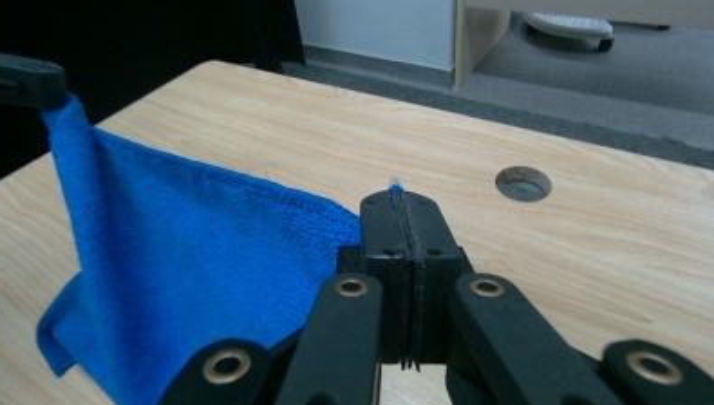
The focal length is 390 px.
From this vantage point, how far off is the surface at x=246, y=71? 61.3 cm
Which one is more in the foreground, the surface at x=559, y=96 or the surface at x=635, y=37? the surface at x=559, y=96
distance from the surface at x=367, y=138 to the surface at x=559, y=96? 129.1 cm
24 cm: is the surface at x=17, y=364 farther than that from the camera? Answer yes or no. yes
Can you tell if the surface at x=611, y=291 is more than 50 cm away from the camera? Answer yes or no. no
In the actual world, the surface at x=246, y=71 is how far from the surface at x=456, y=46? 110.3 cm
